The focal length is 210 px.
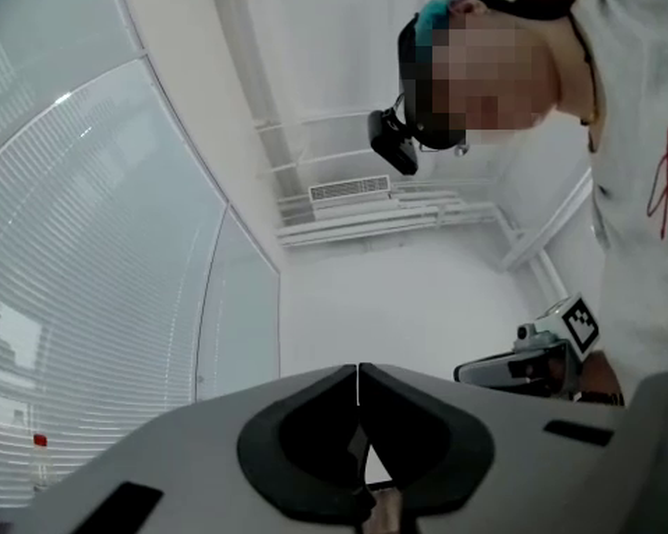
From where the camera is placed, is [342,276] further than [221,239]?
Yes

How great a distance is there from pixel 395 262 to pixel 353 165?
1.35 m

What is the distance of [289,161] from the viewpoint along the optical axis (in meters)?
2.44

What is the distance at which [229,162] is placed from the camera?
1.50m

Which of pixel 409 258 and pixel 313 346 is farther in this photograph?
pixel 409 258

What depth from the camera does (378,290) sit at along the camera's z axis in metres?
2.40

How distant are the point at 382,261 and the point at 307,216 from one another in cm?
114.7

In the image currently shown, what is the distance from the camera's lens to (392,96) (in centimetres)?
176.5

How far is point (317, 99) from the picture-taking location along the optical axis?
1.80 meters

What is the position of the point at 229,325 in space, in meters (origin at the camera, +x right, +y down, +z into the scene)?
(-0.685, 0.377, 1.288)

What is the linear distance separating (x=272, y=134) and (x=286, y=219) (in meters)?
1.07

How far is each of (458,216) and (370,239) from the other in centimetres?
120.9

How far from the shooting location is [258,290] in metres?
1.81

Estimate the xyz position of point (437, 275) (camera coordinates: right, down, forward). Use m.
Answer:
(1.270, 0.104, 2.389)

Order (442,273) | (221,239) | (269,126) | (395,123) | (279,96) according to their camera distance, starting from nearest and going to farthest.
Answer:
(395,123) < (221,239) < (279,96) < (269,126) < (442,273)

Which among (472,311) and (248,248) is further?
(472,311)

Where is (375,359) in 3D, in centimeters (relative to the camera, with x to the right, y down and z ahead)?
(41.1, 94.1, 199.3)

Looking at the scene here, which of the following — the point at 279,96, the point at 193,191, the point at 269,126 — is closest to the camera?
the point at 193,191

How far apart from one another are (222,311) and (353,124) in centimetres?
220.0

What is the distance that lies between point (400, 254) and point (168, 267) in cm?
242.2

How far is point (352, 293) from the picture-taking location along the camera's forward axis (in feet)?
7.96

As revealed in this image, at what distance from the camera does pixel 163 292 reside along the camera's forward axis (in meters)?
0.83

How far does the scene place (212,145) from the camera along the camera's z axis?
4.167 ft
